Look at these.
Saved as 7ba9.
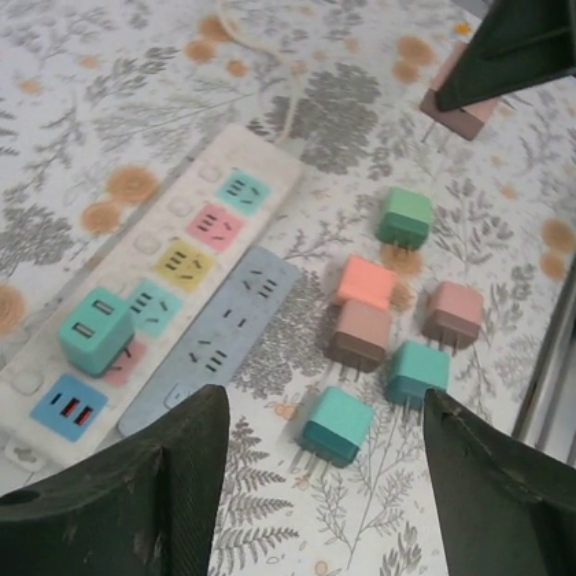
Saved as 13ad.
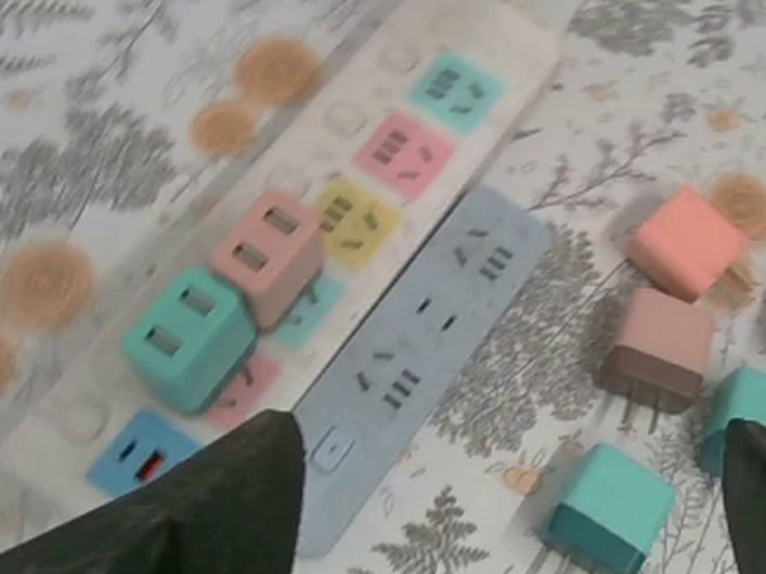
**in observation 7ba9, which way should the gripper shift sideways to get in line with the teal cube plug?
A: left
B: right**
A

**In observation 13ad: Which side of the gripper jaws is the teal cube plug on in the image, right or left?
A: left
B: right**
B

